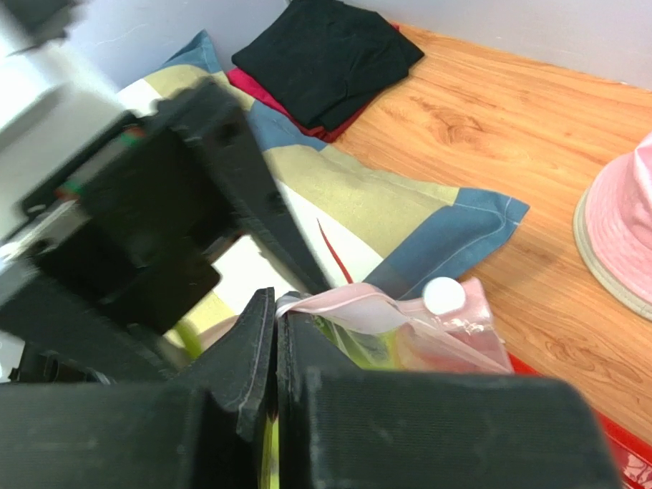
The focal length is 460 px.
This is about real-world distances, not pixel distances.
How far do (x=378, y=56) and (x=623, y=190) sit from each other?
0.406 metres

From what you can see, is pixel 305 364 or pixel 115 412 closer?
pixel 115 412

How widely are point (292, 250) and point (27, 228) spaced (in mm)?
89

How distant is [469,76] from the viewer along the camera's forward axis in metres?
0.709

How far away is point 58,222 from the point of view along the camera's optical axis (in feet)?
0.451

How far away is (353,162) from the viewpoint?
59.4cm

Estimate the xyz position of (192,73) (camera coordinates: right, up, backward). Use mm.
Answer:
(-223, 286, -749)

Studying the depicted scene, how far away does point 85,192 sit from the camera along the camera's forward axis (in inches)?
5.23

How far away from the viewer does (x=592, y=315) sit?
0.505m

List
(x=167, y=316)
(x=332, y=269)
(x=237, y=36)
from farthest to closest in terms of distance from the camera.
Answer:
1. (x=237, y=36)
2. (x=332, y=269)
3. (x=167, y=316)

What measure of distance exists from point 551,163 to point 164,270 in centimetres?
55.2

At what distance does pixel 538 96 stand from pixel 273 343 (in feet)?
2.189

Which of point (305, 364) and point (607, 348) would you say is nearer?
point (305, 364)

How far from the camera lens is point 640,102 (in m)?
0.606

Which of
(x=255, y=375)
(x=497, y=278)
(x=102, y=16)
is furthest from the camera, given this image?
(x=102, y=16)

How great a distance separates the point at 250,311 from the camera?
12.0 cm

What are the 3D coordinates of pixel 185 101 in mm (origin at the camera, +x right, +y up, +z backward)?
(-45, 45, -142)

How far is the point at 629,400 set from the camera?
0.461 metres

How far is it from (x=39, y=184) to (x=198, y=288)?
9.1 cm

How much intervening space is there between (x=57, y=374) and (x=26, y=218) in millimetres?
531

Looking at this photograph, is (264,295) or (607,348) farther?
(607,348)

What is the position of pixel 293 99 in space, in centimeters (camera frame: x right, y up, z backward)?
(-5.4, 23.3, -73.9)

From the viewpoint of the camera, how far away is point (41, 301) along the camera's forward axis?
0.128 m
